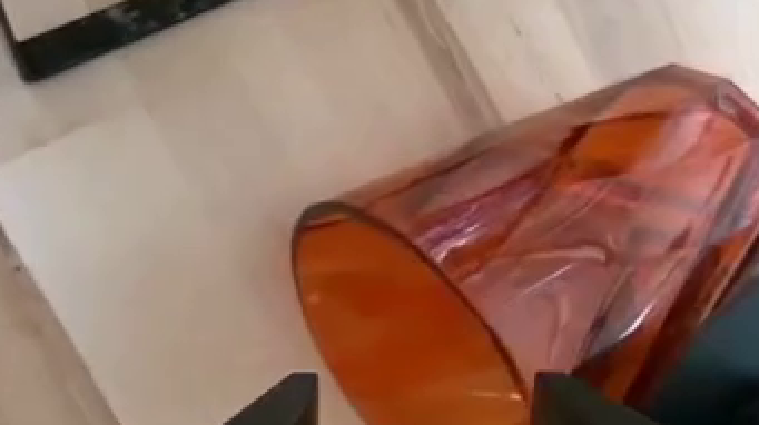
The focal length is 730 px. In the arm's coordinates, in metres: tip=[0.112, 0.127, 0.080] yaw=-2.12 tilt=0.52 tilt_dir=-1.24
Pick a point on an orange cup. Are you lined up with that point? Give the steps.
Orange cup: pixel (539, 257)
Where the gripper would land: (280, 353)
Error right in the image ~ 0.038 m
Error up in the image ~ 0.024 m
Image right, in the arm's axes = (cos(yaw), sin(yaw)) = (cos(-2.12), sin(-2.12)) = (-0.522, -0.853)
Image up, in the arm's axes = (-sin(yaw), cos(yaw)) = (0.853, -0.522)
Move = error right * image right + error up * image up = 0.038 * (-0.522, -0.853) + 0.024 * (0.853, -0.522) = (0.001, -0.045) m
Target = tip + move = (0.112, 0.127) + (0.001, -0.045) = (0.113, 0.082) m
Length of the move = sqrt(0.001**2 + (-0.045)**2) = 0.045 m
Lined up (within 0.02 m)? 0.045 >= 0.02, so no
